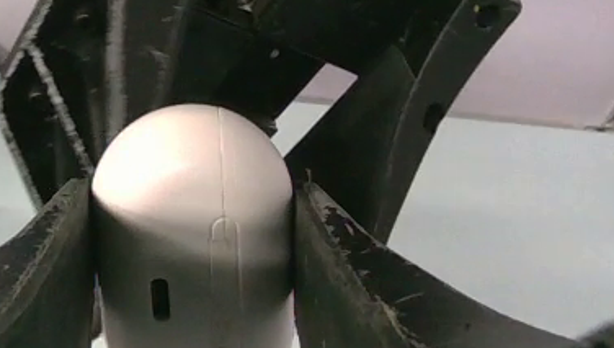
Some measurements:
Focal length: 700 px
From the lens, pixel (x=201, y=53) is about 203 mm away.
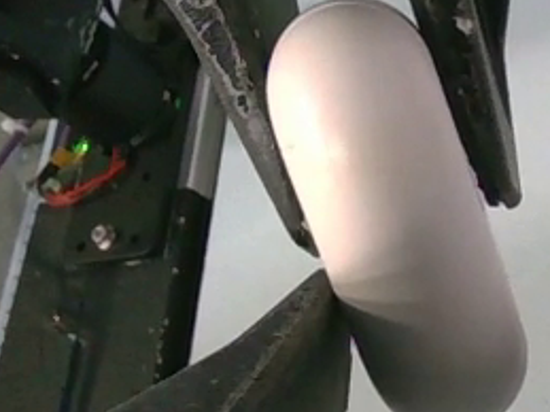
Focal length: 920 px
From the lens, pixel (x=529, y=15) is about 476 mm away.
